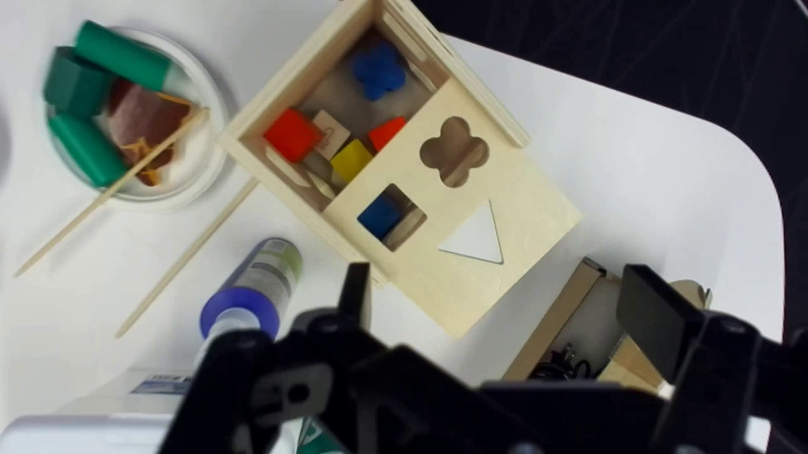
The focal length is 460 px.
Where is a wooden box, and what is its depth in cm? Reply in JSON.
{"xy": [456, 284], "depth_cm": 32.8}
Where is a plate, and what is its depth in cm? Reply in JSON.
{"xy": [189, 175], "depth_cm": 39.7}
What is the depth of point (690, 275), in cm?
49.1
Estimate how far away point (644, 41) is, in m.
1.200
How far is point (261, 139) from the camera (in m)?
0.320
